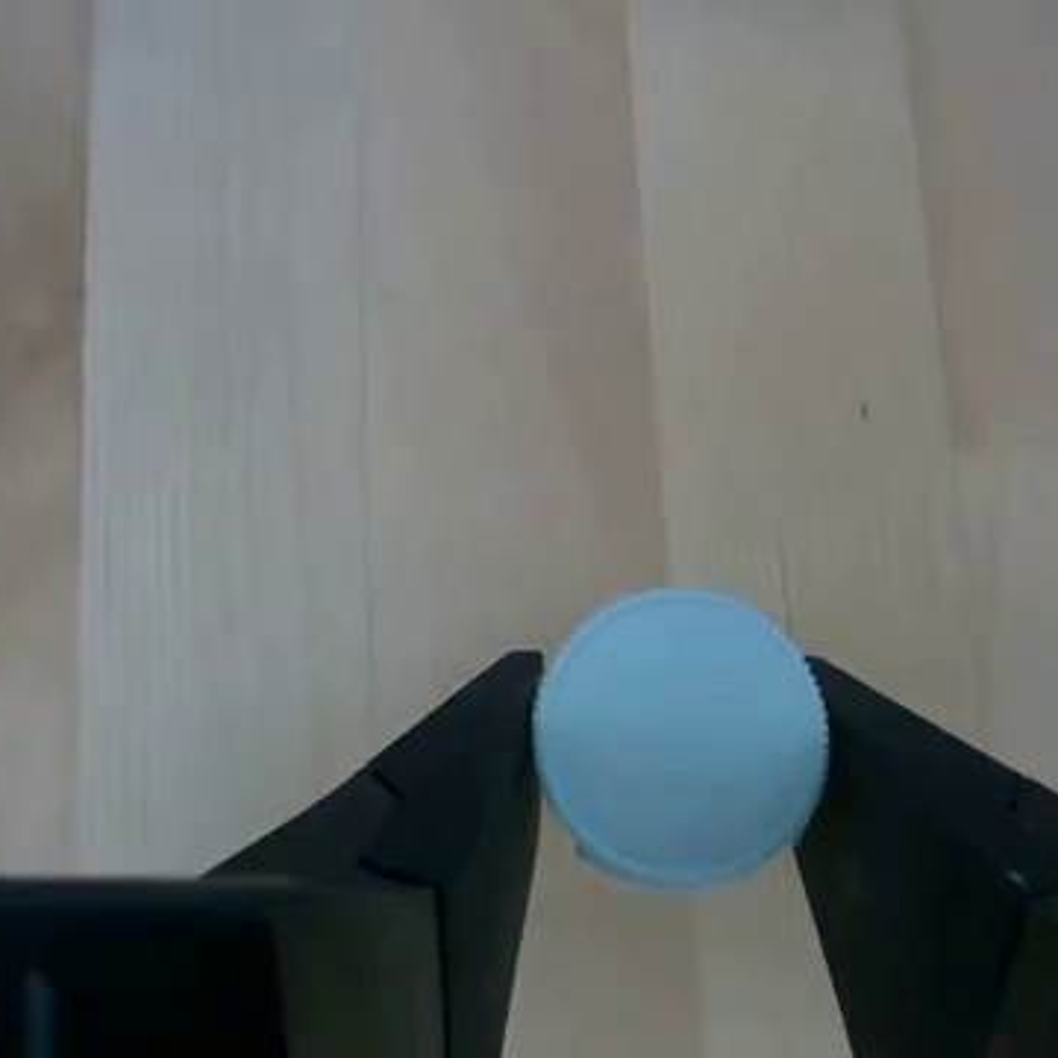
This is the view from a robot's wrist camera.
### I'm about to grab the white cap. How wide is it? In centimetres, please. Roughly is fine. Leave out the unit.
3

